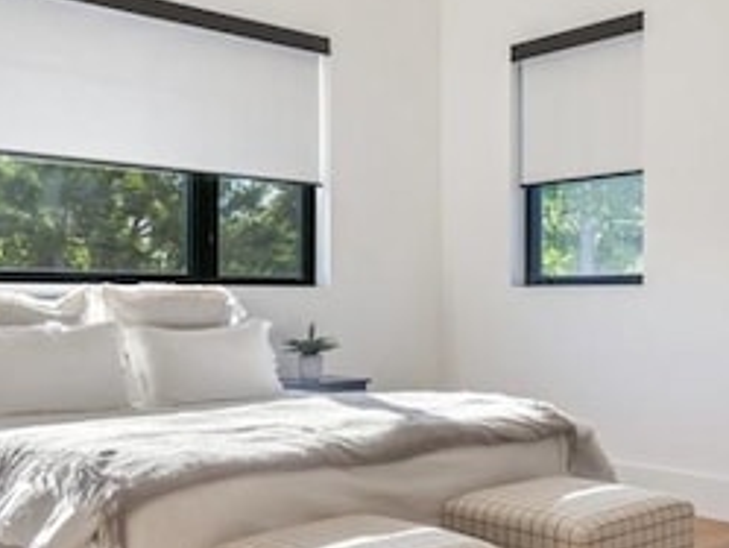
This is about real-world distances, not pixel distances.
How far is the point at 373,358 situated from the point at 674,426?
158cm

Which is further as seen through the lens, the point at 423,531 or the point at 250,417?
the point at 250,417

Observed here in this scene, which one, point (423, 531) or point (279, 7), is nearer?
point (423, 531)

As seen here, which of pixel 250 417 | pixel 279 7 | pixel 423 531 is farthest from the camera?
pixel 279 7

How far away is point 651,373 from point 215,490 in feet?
9.21

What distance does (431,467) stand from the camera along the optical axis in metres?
2.73

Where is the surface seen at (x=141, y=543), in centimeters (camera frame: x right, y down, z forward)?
(-44, 53, 214)

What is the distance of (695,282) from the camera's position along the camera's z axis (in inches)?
173

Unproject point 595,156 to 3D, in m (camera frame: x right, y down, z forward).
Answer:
(1.09, -0.55, 4.85)

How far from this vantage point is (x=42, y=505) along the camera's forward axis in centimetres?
231

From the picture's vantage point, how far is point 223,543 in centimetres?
225

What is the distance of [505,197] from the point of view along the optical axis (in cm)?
528

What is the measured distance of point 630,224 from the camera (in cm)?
475

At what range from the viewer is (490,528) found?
2513mm

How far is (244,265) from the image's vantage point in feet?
16.5

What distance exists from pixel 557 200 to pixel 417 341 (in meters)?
1.07

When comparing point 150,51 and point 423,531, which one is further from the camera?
point 150,51

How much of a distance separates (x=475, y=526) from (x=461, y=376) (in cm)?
304

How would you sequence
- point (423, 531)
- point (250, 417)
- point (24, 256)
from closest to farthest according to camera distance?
point (423, 531) → point (250, 417) → point (24, 256)

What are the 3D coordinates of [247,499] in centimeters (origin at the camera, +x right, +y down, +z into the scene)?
(-25, 48, 231)

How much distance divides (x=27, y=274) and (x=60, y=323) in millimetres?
643

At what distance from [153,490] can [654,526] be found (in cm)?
116

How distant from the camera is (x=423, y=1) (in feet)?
18.4
